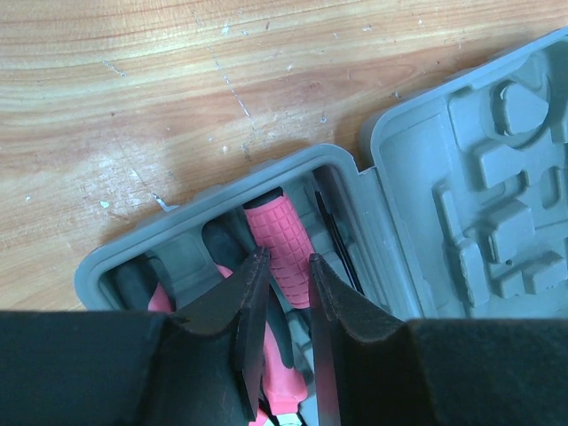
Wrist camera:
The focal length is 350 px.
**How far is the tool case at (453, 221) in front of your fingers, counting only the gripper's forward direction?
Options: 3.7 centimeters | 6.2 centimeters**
3.7 centimeters

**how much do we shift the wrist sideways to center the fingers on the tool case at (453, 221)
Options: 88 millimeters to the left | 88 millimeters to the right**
88 millimeters to the right

